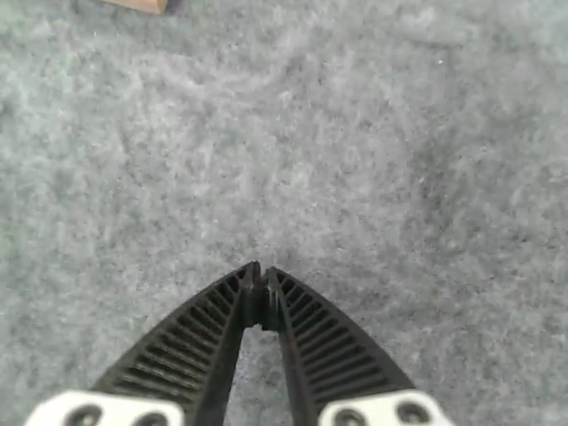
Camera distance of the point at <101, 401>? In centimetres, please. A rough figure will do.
7 cm

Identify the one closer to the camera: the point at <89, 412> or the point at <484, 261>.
the point at <89, 412>

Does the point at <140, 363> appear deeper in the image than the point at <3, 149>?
no

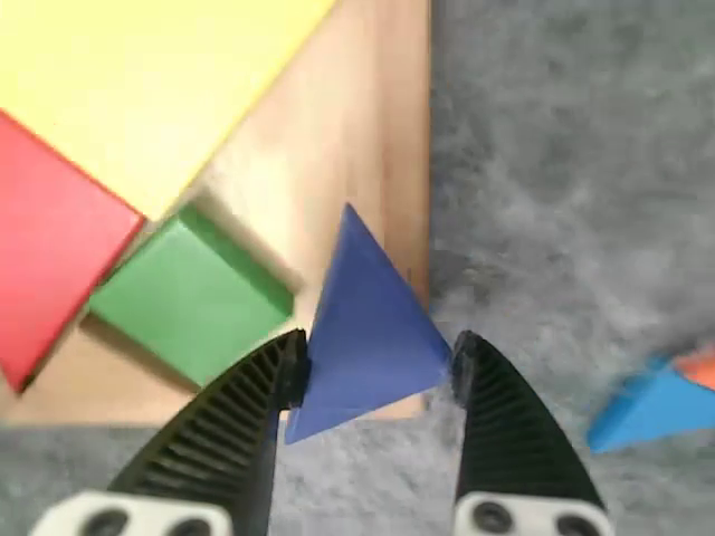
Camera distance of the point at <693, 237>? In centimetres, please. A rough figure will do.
13 cm

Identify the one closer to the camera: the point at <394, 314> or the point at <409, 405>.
the point at <394, 314>

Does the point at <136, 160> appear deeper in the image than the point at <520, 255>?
no

